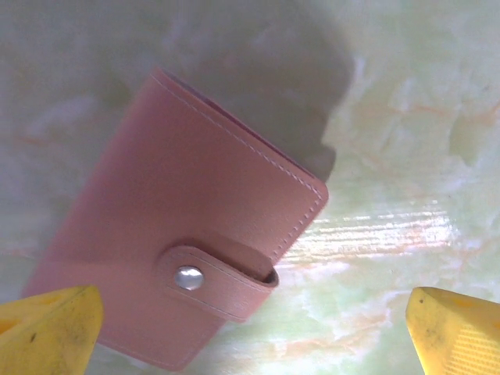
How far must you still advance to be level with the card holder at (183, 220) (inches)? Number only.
0.3
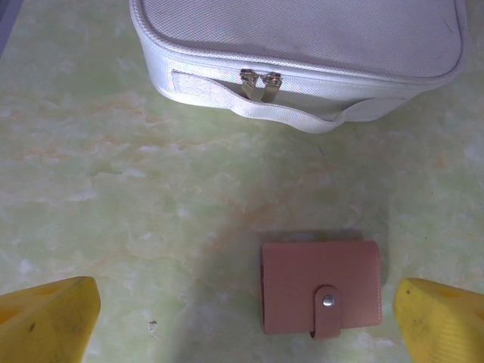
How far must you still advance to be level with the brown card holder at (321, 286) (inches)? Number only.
4.2
